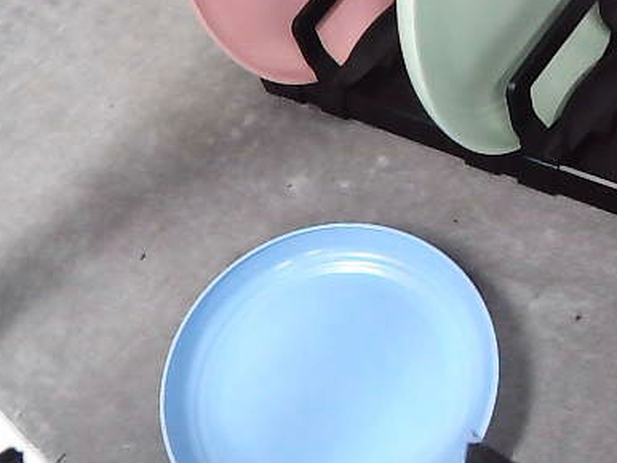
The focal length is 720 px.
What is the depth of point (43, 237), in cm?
59.9
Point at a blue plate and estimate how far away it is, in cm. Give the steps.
Position in the image: (330, 387)
Opposite edges: (162, 387), (496, 387)
Apparent span = 496 - 162 = 334 px
Real span: about 19.5 cm
Distance from the camera = focal length * real span / apparent span = 720 * 19.5 / 334 = 42.0 cm
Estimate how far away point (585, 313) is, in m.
0.393
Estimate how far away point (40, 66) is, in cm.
72.6
